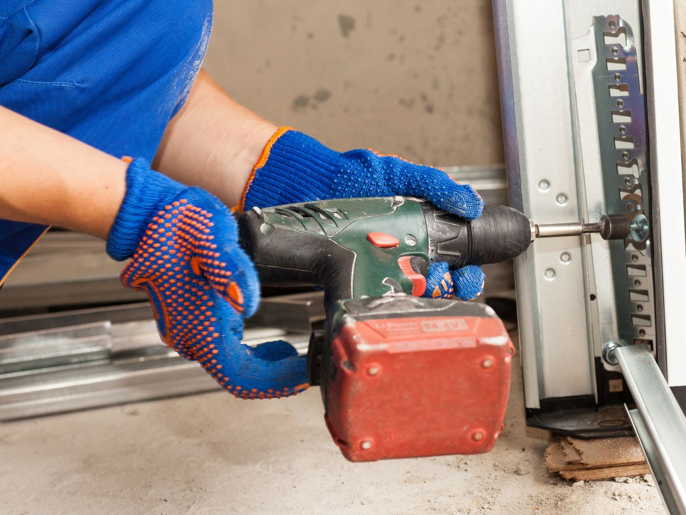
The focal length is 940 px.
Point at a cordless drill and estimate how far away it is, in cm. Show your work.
Pixel: (390, 325)
Edges: (304, 203), (500, 429)
Apparent size = sqrt((500 - 304)^2 + (429 - 203)^2) = 299 px
Physical size: about 18.7 cm
Distance from the camera = focal length * physical size / apparent size = 940 * 18.7 / 299 = 58.8 cm
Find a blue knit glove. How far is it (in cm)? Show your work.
Pixel: (360, 177)
Edges: (263, 151), (483, 274)
Apparent size = sqrt((483 - 263)^2 + (274 - 151)^2) = 252 px
Physical size: about 20.9 cm
Distance from the camera = focal length * physical size / apparent size = 940 * 20.9 / 252 = 78.0 cm
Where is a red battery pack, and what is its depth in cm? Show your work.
Pixel: (417, 379)
Edges: (324, 393), (510, 363)
Apparent size = sqrt((510 - 324)^2 + (393 - 363)^2) = 188 px
Physical size: about 11.5 cm
Distance from the camera = focal length * physical size / apparent size = 940 * 11.5 / 188 = 57.5 cm
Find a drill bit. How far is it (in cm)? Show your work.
Pixel: (599, 228)
Edges: (530, 230), (649, 226)
Apparent size = sqrt((649 - 530)^2 + (230 - 226)^2) = 119 px
Physical size: about 10.2 cm
Distance from the camera = focal length * physical size / apparent size = 940 * 10.2 / 119 = 80.6 cm
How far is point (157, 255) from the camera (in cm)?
62.8
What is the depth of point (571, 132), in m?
0.812
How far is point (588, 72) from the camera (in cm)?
79.9
